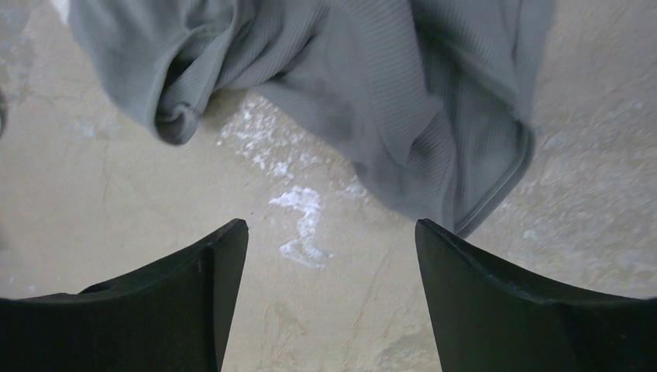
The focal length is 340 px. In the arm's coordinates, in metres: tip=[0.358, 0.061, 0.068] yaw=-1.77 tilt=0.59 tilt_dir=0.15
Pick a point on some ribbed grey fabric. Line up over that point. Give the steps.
Ribbed grey fabric: at (400, 75)
Where the gripper would land: (353, 184)
Gap right in the picture ≈ 0.026 m
Gap up in the picture ≈ 0.063 m
Picture right, in the arm's axes = (cos(yaw), sin(yaw)) = (cos(-1.77), sin(-1.77)) = (-0.198, -0.980)
Picture up, in the arm's axes = (-sin(yaw), cos(yaw)) = (0.980, -0.198)
Move = gap right × picture right + gap up × picture up = 0.026 × (-0.198, -0.980) + 0.063 × (0.980, -0.198) = (0.057, -0.038) m
Goal = tip + move = (0.358, 0.061) + (0.057, -0.038) = (0.415, 0.023) m
Distance to move = √(0.057² + (-0.038)²) = 0.069 m
Lined up before moving (within 0.02 m)? 0.069 ≥ 0.02, so no
